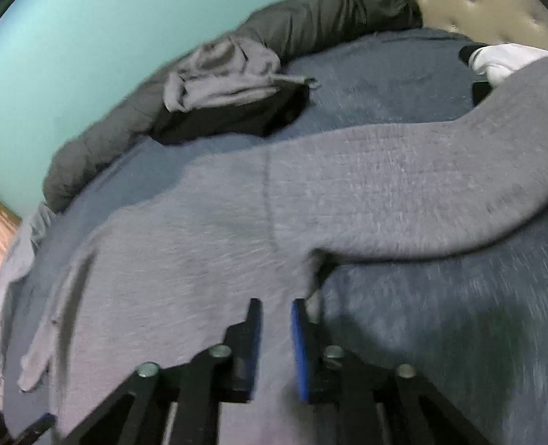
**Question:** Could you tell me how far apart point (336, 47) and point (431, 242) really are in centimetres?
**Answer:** 70.6

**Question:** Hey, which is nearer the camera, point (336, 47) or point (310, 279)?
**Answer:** point (310, 279)

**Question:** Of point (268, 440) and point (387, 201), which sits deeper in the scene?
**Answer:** point (387, 201)

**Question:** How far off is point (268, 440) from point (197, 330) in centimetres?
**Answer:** 11.5

